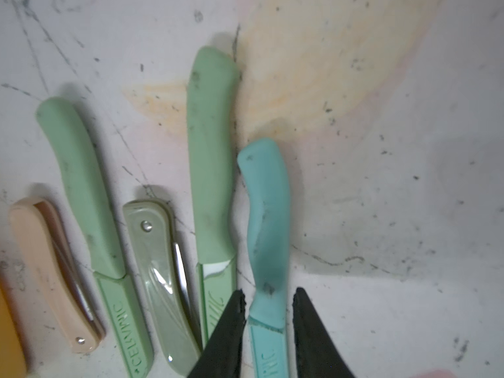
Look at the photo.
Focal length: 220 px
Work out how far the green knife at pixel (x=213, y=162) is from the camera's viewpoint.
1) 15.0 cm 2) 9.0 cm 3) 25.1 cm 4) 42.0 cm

2

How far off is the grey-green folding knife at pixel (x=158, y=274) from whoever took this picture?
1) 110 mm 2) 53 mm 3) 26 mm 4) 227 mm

1

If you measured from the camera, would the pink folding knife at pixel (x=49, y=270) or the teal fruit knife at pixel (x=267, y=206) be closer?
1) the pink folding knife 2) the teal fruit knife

2

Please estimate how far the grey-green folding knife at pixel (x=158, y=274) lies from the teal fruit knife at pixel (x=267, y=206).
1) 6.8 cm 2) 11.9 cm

1

